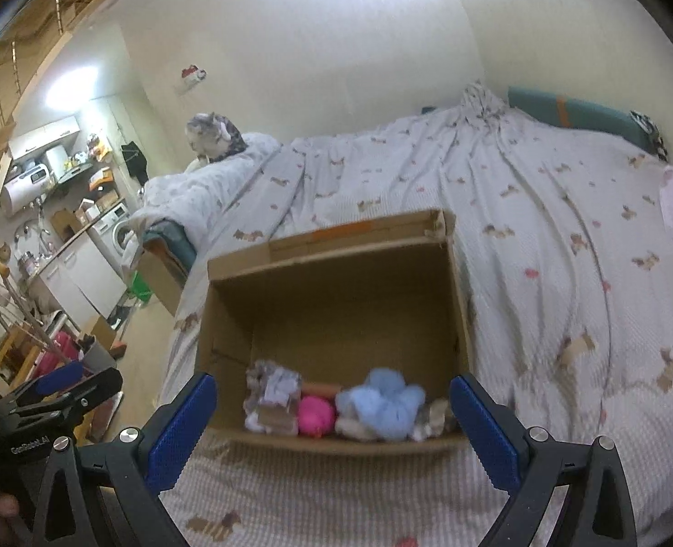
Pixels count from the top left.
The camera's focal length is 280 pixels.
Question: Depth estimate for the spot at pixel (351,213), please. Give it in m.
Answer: 0.695 m.

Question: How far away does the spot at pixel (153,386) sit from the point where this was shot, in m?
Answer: 1.150 m.

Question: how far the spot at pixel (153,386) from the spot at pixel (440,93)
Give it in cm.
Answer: 232.9 cm.

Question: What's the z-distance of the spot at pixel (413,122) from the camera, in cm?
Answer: 128.2 cm.

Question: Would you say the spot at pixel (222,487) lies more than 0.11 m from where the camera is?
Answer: Yes.

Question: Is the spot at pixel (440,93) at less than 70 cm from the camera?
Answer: No.

